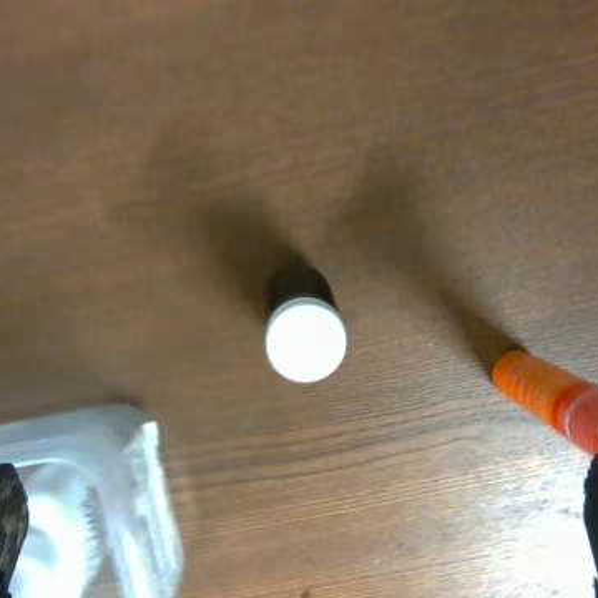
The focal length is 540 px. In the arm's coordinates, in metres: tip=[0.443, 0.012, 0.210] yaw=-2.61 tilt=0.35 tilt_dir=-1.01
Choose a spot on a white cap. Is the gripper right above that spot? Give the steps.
White cap: at (306, 326)
Spot straight below the gripper: (288, 369)
Gap right in the picture ≈ 0.007 m
Gap up in the picture ≈ 0.017 m
Picture right, in the arm's axes = (cos(yaw), sin(yaw)) = (cos(-2.61), sin(-2.61)) = (-0.862, -0.507)
Picture up, in the arm's axes = (-sin(yaw), cos(yaw)) = (0.507, -0.862)
Move = gap right * picture right + gap up * picture up = 0.007 * (-0.862, -0.507) + 0.017 * (0.507, -0.862) = (0.003, -0.018) m
New position = tip + move = (0.443, 0.012) + (0.003, -0.018) = (0.446, -0.006) m
Length of the move = sqrt(0.003^2 + (-0.018)^2) = 0.018 m
Lined up (within 0.02 m)? 0.018 < 0.02, so yes
